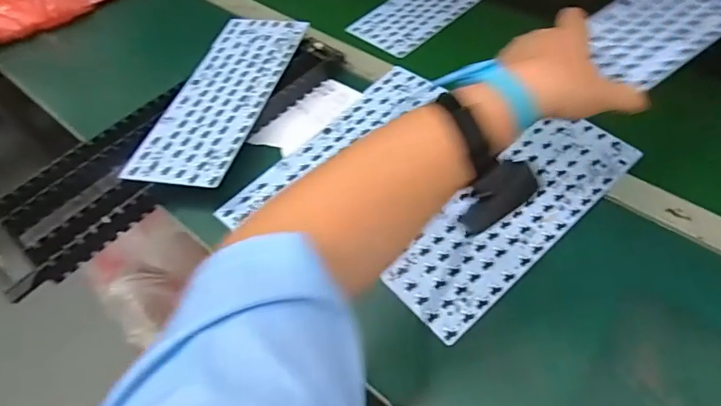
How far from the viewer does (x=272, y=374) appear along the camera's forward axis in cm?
24.0

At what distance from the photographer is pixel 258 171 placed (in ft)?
2.084

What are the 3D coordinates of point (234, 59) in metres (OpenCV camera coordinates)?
(-0.171, -0.201, 0.722)

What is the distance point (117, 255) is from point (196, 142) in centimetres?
49.0

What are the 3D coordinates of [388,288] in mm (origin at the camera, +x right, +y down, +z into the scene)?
(29, 82, 499)

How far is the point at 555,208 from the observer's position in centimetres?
51.5

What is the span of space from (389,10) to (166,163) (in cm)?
42.0

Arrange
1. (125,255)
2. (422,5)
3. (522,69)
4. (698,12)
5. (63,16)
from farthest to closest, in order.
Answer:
(125,255) → (63,16) → (422,5) → (698,12) → (522,69)

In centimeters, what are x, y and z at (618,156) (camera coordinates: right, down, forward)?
(29.3, -5.3, 53.7)

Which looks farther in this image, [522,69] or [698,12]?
[698,12]

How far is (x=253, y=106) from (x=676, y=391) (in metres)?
0.544

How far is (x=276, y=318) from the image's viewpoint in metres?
0.268

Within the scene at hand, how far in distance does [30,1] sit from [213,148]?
1.728 ft

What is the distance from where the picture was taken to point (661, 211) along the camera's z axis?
1.592 feet

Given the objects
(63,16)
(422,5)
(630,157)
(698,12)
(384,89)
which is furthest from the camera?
(63,16)

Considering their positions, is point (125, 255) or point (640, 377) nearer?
point (640, 377)

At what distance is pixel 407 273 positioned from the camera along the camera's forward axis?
507 millimetres

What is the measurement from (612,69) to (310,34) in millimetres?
461

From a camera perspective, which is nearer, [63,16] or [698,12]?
[698,12]

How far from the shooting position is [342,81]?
2.348 ft

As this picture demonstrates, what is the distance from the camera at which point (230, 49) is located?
74.1 centimetres

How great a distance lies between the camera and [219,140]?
627mm

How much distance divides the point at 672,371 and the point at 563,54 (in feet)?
0.920
